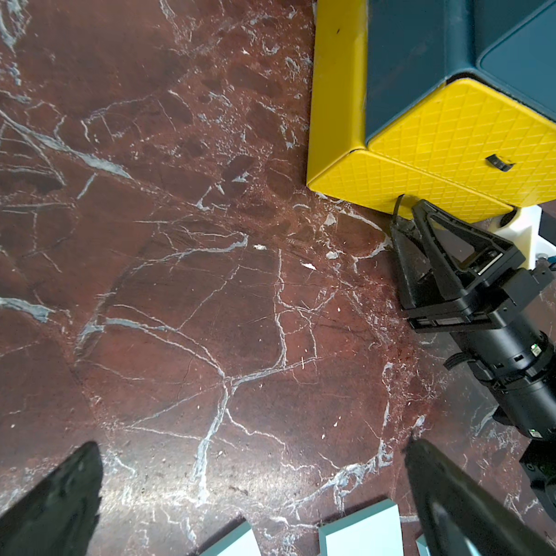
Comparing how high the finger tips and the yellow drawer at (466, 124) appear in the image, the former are lower.
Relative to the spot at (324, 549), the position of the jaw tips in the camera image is higher.
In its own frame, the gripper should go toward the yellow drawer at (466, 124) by 4.9 in to the right and 3.2 in up.
